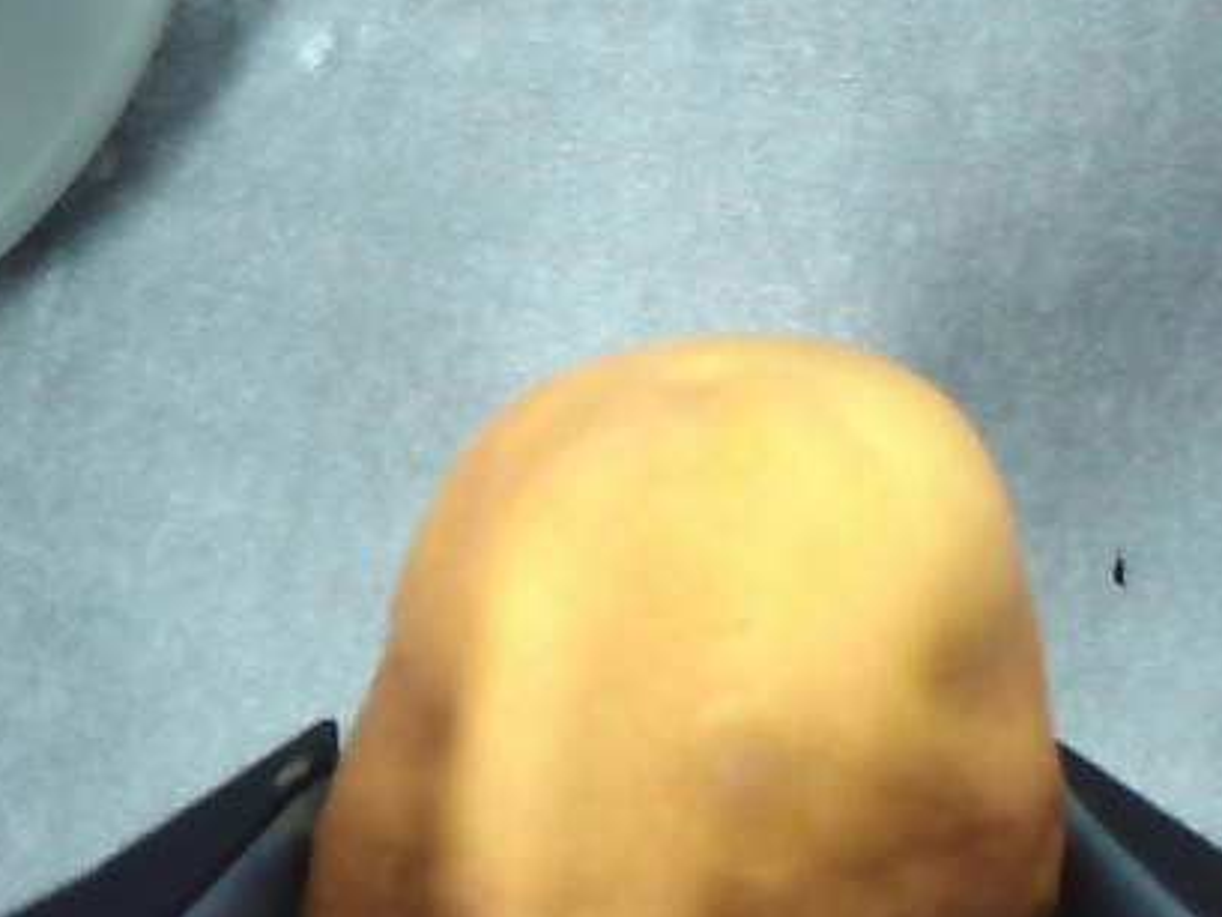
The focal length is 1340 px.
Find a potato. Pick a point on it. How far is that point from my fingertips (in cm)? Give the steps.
Where the fingertips would meet: at (670, 754), depth ≈ 13.4 cm
Potato: at (691, 742), depth ≈ 8.6 cm
Forward = object depth - fingertip depth = 8.6 - 13.4 = -4.8 cm
Right of the fingertips ≈ 0.1 cm
Down from the fingertips ≈ -1.0 cm
Total distance = √(forward² + right² + down²) = √((-4.8)² + 0.1² + (-1.0)²) = 4.9 cm
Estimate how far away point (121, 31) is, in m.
0.266
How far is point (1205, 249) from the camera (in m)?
0.271
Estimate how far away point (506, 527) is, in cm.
9.6
